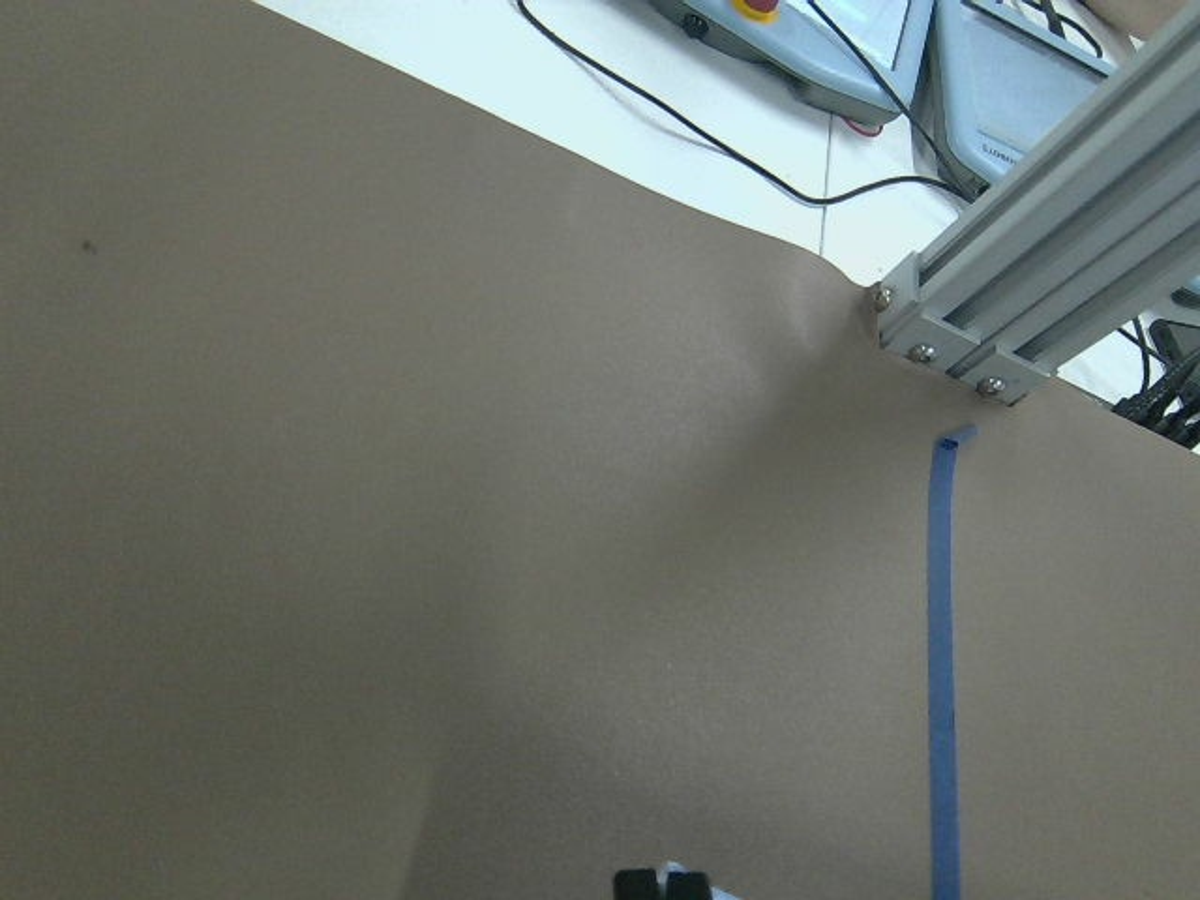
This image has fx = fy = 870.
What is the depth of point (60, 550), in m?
0.196
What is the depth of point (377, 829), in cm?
19.5
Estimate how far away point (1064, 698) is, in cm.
29.2
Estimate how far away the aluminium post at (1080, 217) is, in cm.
29.4
